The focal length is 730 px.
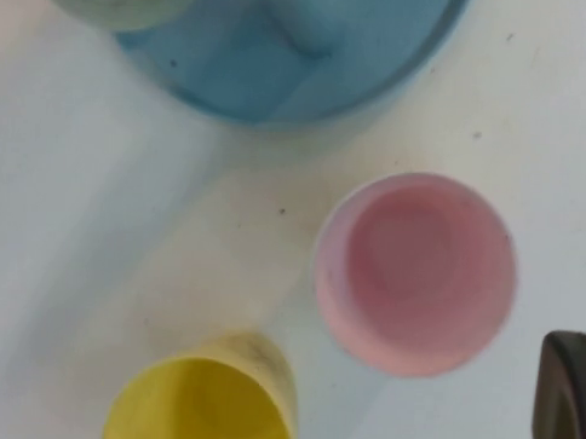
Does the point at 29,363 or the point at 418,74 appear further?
the point at 29,363

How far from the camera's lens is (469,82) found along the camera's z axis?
382 mm

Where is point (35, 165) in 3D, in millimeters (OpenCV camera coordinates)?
(-145, -31, 418)

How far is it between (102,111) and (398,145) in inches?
6.52

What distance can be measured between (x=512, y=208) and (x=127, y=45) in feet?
0.743

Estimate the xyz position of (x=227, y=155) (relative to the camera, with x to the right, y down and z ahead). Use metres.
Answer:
(-0.036, -0.035, 0.402)

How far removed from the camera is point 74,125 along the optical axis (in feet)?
1.356

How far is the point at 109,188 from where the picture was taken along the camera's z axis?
41.3 cm

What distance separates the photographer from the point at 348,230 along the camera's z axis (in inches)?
14.99

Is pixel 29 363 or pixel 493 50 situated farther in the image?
pixel 29 363

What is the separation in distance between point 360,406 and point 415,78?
180mm

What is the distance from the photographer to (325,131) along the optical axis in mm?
393

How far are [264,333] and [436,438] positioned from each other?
10.8 centimetres

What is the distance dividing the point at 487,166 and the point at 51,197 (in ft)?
0.792

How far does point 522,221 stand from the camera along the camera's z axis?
1.257ft

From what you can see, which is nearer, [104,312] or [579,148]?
[579,148]

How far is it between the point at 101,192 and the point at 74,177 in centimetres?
1.8

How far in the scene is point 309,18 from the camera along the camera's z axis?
0.350 meters

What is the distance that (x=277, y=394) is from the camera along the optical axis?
325 millimetres

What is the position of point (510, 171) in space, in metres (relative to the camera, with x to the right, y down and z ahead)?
(0.114, -0.026, 0.382)

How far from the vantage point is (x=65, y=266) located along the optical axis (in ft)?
1.373
